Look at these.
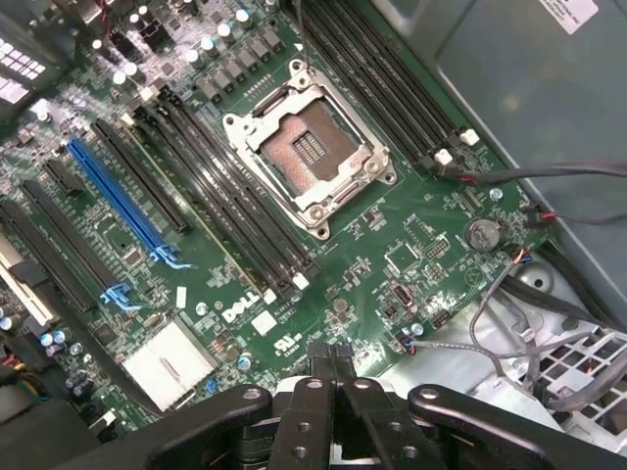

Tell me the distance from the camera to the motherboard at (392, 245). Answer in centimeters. 25.1 cm
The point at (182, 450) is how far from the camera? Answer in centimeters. 8.1 cm
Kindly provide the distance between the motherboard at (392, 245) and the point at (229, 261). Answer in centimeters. 10.7 cm
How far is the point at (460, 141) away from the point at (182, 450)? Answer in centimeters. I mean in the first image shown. 21.4 cm
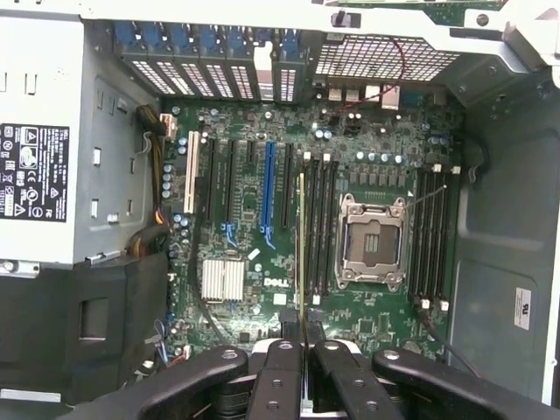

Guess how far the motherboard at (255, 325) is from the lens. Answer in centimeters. 37.7 cm
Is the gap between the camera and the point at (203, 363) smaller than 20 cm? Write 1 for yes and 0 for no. 1
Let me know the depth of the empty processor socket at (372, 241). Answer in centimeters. 37.1 cm
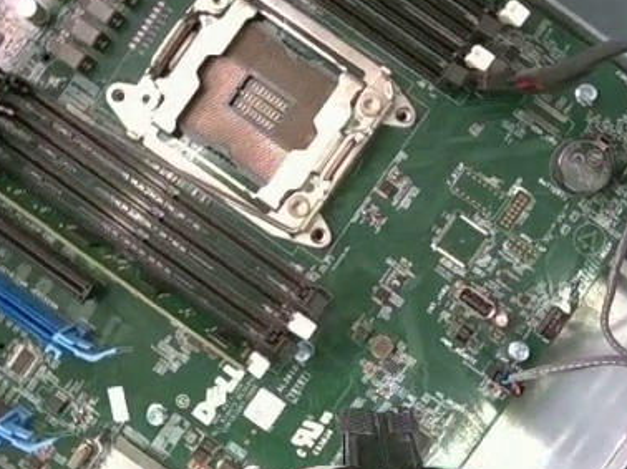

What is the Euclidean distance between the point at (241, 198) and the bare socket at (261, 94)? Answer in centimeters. 4.0 cm
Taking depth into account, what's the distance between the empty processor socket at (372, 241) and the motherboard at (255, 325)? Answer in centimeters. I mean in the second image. 15.7 cm
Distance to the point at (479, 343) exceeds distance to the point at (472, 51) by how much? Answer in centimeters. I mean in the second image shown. 8.6 cm
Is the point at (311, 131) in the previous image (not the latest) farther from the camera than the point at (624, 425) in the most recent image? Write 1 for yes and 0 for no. 1
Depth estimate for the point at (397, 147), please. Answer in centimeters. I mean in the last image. 24.9 cm
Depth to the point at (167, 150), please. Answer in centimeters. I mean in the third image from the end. 25.1 cm
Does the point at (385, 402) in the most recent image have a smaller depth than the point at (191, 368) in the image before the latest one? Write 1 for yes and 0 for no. 0
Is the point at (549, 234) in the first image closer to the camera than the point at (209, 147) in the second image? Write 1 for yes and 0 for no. 1
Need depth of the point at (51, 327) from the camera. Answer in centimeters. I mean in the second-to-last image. 23.1 cm
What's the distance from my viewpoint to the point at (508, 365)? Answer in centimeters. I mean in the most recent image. 24.6 cm
